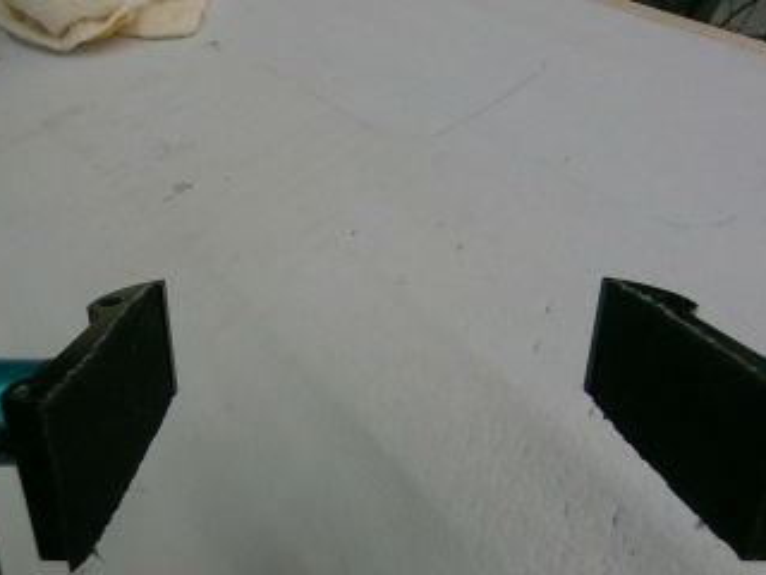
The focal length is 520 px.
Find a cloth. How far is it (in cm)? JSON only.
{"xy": [56, 25], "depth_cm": 31.8}
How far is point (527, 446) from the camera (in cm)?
15.8
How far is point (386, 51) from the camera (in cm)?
32.8
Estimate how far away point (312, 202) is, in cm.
23.2
